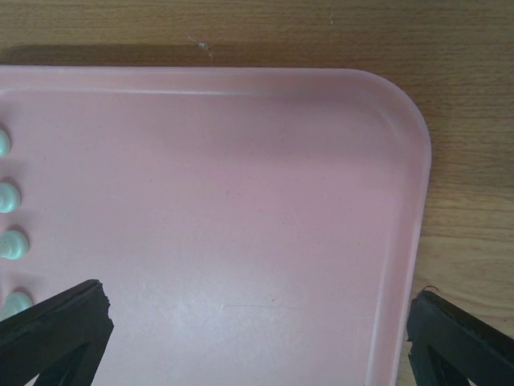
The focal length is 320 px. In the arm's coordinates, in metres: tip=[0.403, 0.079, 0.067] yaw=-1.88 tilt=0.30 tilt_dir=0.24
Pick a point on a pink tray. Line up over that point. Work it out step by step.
Pink tray: at (239, 205)
Spot straight below the gripper: (280, 244)
Gap right in the picture ≈ -0.019 m
Gap up in the picture ≈ 0.018 m
Picture right, in the arm's axes = (cos(yaw), sin(yaw)) = (cos(-1.88), sin(-1.88)) = (-0.304, -0.953)
Picture up, in the arm's axes = (-sin(yaw), cos(yaw)) = (0.953, -0.304)
Move = gap right * picture right + gap up * picture up = -0.019 * (-0.304, -0.953) + 0.018 * (0.953, -0.304) = (0.023, 0.013) m
Target = tip + move = (0.403, 0.079) + (0.023, 0.013) = (0.426, 0.092) m
Distance to move = sqrt(0.023^2 + 0.013^2) = 0.026 m
Lined up to begin with (within 0.02 m)? 0.026 >= 0.02, so no
